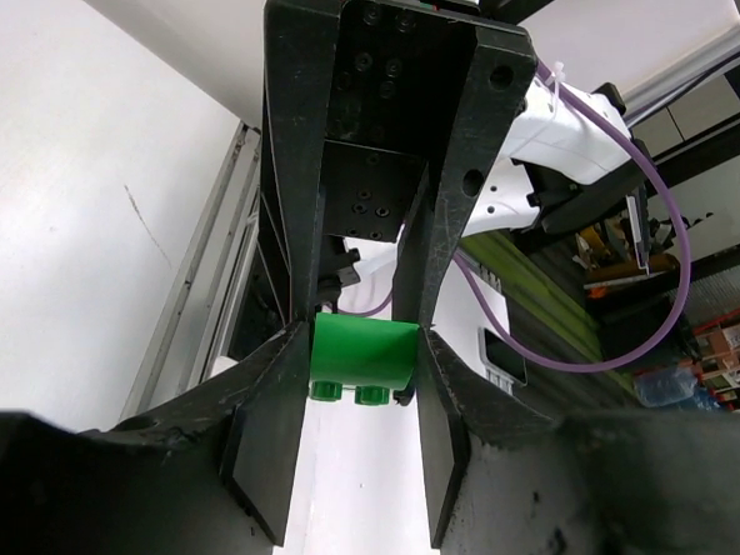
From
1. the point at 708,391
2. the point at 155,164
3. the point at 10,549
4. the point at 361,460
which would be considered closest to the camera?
the point at 10,549

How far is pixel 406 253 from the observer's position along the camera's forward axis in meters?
0.192

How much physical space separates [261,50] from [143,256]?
1.121ft

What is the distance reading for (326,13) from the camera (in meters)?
0.137

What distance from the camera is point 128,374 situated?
0.447 metres

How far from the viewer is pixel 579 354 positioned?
3.597 metres

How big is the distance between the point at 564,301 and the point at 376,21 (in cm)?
400.3

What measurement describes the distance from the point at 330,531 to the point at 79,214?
415 mm

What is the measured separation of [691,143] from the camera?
2947 millimetres

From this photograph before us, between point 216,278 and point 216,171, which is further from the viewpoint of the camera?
point 216,171

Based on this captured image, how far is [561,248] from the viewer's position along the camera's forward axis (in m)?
4.312

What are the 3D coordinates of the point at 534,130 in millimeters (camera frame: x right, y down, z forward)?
(114, -101, 337)

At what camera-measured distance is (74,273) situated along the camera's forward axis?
17.69 inches

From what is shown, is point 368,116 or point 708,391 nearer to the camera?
point 368,116

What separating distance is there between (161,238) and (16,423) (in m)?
0.535

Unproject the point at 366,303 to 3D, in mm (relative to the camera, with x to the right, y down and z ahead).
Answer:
(-4, 38, 723)

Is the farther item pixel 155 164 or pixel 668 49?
pixel 668 49

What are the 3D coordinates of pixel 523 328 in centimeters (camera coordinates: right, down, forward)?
(97.1, 32.2, 309.0)

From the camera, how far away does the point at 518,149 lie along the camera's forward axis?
0.354 m

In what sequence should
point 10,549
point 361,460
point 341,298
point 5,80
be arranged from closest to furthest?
1. point 10,549
2. point 5,80
3. point 361,460
4. point 341,298

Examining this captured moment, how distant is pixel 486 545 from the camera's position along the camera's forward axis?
6.0 cm

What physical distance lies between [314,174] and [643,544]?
5.53 inches

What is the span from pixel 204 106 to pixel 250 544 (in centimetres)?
66.5
